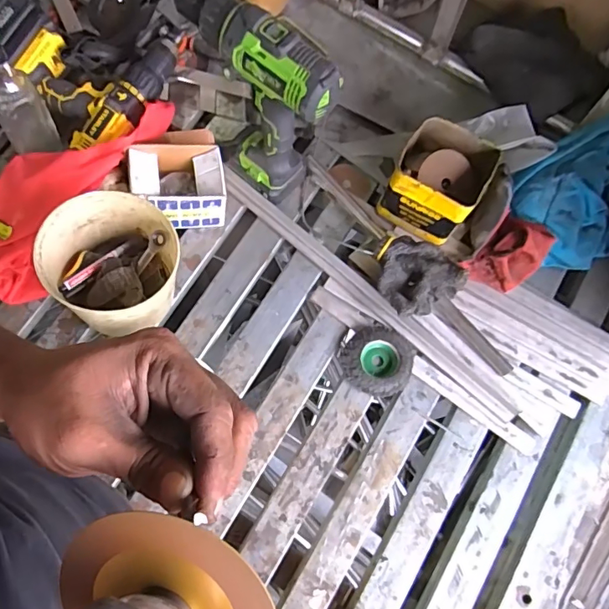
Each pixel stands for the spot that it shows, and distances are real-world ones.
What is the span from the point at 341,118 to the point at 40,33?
0.456 meters

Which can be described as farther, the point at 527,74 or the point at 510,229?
the point at 527,74

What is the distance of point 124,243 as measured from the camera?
648 mm

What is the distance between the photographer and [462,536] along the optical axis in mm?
624

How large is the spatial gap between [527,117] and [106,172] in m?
0.587

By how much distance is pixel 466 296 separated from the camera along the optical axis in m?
0.742

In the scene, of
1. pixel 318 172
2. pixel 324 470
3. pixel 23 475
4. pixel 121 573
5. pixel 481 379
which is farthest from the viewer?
pixel 318 172

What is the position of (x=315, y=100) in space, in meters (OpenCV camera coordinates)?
(0.005, -0.212, 0.560)

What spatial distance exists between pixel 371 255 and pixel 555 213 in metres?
0.276

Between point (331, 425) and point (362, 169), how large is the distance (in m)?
0.396

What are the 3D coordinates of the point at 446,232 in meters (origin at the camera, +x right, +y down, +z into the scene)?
(0.190, -0.093, 0.738)

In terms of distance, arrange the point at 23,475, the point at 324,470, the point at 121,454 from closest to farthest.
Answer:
the point at 121,454, the point at 23,475, the point at 324,470

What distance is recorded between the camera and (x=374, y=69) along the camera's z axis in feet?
2.909

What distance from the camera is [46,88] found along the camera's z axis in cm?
69.4

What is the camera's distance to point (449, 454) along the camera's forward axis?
2.172ft

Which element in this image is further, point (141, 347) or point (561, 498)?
point (561, 498)

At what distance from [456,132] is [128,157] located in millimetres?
447

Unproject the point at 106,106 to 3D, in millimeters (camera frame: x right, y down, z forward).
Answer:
(-281, -271, 685)

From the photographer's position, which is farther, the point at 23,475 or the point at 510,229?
the point at 510,229

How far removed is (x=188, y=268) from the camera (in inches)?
27.49

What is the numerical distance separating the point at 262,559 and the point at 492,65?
0.794 meters

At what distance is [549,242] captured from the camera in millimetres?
726

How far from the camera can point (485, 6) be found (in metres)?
0.946
